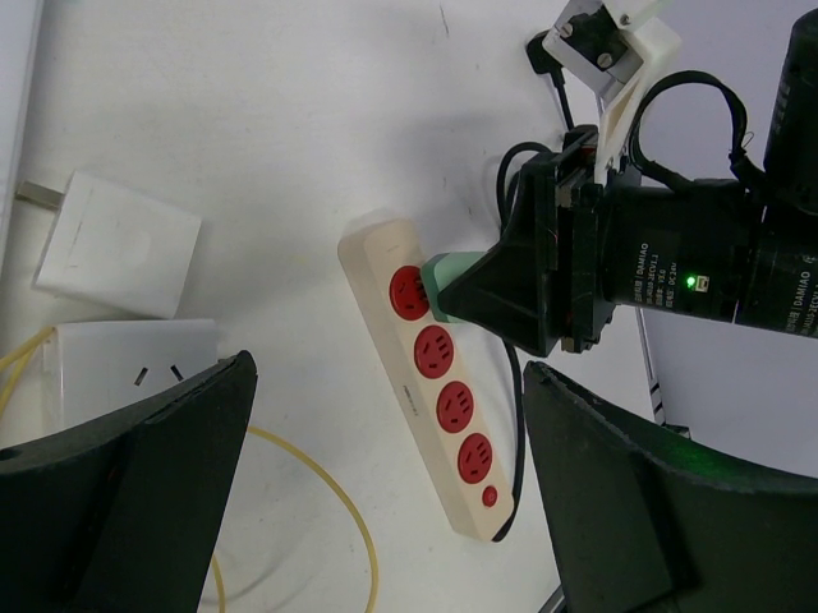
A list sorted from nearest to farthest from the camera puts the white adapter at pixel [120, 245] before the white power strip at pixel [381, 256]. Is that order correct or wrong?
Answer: Correct.
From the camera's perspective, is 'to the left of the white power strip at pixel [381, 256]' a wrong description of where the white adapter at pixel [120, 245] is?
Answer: No.
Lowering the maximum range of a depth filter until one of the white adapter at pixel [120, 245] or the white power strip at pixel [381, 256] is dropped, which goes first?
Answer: The white power strip.
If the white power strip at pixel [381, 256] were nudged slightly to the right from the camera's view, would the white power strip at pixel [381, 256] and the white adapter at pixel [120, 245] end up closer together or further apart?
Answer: Further apart.
